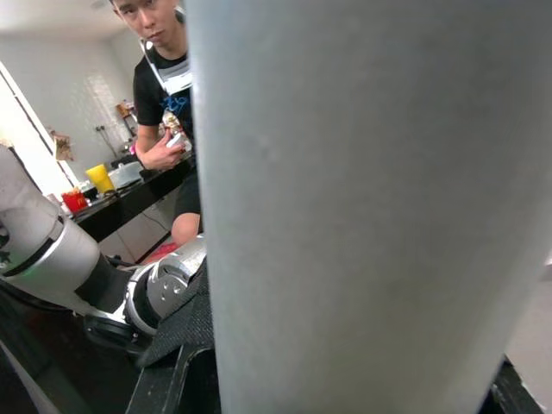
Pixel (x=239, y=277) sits 5.3 centimetres from the camera.
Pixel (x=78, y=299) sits 29.9 centimetres from the camera.
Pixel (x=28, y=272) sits 26.3 centimetres from the camera.
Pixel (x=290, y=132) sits 4.3 centimetres from the camera.
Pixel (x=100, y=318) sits 30.0 centimetres from the camera.
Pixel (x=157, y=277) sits 29.2 centimetres from the camera.
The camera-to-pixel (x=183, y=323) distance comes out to 6.8 centimetres.
